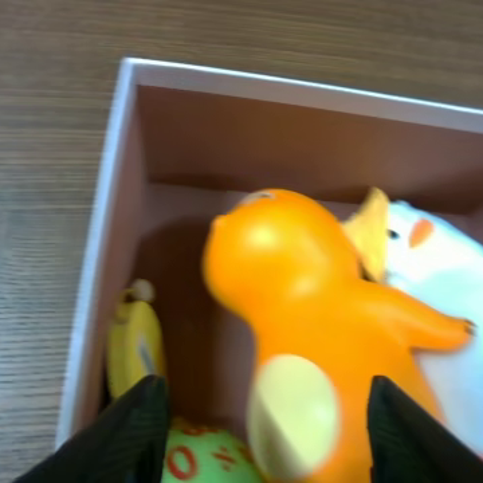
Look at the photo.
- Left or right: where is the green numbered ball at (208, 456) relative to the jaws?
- Looks like left.
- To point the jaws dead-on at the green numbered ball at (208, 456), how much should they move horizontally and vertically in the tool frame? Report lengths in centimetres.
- It's 2.0 centimetres left and 5.9 centimetres down in the gripper's frame.
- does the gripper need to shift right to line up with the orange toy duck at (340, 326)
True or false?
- true
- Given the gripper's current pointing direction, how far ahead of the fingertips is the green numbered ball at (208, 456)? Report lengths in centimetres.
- It's 3.0 centimetres.
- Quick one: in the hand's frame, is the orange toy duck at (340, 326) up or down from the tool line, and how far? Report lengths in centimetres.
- For the arm to point straight at the orange toy duck at (340, 326), its up/down shift in the end effector's frame is 2.3 centimetres down.
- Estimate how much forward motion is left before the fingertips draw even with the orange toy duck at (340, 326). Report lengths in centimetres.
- Looks like 5.6 centimetres.
